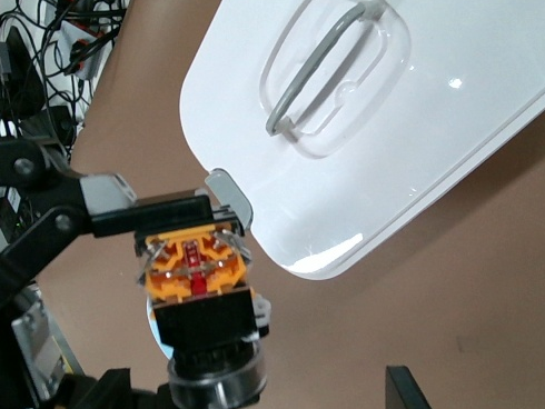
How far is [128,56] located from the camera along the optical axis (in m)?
0.702

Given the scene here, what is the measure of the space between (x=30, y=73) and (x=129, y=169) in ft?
1.169

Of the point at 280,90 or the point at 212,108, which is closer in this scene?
the point at 280,90

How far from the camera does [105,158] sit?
2.708ft

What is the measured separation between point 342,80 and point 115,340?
0.905m

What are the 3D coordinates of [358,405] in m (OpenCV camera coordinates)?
(0.118, 0.274, 0.572)

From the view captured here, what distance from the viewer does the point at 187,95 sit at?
41.3cm

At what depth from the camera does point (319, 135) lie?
1.091 ft

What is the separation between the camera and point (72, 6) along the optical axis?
724mm

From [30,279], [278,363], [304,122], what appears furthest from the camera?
[278,363]

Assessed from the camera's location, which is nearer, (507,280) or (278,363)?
(507,280)

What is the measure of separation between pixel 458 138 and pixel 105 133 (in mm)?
690

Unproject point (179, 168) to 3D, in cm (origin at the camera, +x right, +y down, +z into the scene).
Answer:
(-14.6, -5.7, 68.8)

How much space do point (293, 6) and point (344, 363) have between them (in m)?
0.446

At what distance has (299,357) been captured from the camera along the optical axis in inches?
24.47

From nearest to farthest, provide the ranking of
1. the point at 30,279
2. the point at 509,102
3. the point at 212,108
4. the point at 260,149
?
the point at 30,279 → the point at 509,102 → the point at 260,149 → the point at 212,108

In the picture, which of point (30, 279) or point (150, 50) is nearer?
point (30, 279)

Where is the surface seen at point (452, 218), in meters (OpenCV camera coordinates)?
(0.183, 0.014, 0.431)

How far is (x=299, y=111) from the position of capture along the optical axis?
0.339 m

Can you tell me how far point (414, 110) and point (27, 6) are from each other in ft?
2.920

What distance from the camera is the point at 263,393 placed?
696mm

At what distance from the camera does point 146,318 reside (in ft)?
2.896

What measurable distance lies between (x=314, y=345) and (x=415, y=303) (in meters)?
0.178
